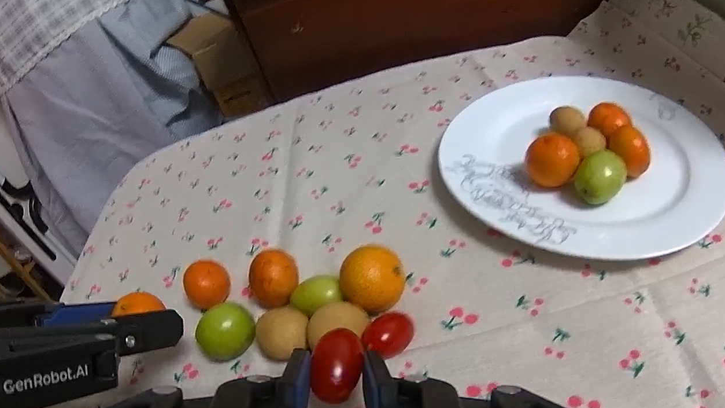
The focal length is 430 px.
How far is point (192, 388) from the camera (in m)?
0.22
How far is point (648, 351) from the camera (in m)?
0.15
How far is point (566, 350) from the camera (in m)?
0.17
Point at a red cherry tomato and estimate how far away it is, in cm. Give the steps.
Pixel: (336, 364)
Edge pixels: (334, 404), (339, 328)
Span in the image = √((339 − 334)² + (404 − 328)²) = 76 px
True span ≈ 2.7 cm
Depth = focal length × true span / span in the image = 430 × 2.7 / 76 = 15.3 cm
